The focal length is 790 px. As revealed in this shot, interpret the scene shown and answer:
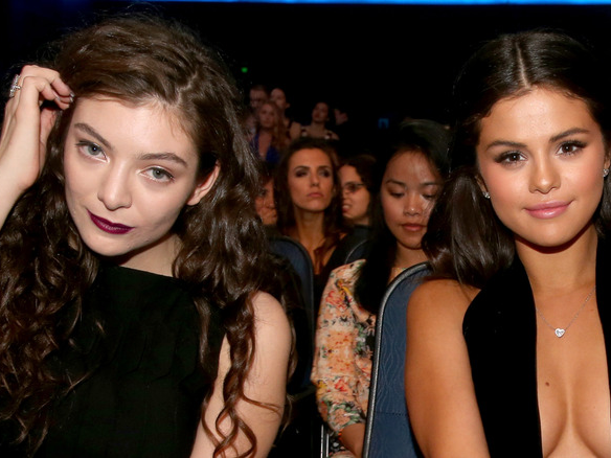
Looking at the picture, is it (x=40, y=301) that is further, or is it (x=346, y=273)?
(x=346, y=273)

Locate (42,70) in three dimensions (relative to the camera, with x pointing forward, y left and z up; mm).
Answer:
(1675, 560, 337)

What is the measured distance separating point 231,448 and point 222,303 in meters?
0.33

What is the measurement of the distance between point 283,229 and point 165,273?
103 inches

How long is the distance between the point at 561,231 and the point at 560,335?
29cm

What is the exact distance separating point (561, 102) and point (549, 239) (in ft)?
0.99

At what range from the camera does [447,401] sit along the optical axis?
172 centimetres

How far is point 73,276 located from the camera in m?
1.83

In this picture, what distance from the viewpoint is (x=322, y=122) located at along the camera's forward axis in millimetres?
6591

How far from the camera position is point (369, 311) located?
9.19 feet

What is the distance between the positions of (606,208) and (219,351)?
99cm

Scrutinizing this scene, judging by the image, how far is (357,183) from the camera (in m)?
4.76

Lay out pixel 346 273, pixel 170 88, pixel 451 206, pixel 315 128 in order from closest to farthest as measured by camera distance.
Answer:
pixel 170 88
pixel 451 206
pixel 346 273
pixel 315 128

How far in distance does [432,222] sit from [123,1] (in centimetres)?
629

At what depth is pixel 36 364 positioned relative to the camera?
173 cm

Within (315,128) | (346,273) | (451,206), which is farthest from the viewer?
(315,128)

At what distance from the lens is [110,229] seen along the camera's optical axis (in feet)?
5.35

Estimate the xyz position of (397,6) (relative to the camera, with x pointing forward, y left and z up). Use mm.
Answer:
(7393, -858, 2083)

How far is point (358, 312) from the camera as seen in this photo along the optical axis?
284cm

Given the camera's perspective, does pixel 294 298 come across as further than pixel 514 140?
Yes

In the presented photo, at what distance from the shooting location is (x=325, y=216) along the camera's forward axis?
449 cm

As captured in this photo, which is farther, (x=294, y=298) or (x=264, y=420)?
(x=294, y=298)

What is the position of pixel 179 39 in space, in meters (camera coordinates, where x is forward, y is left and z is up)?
(1.76, 0.28, 0.42)
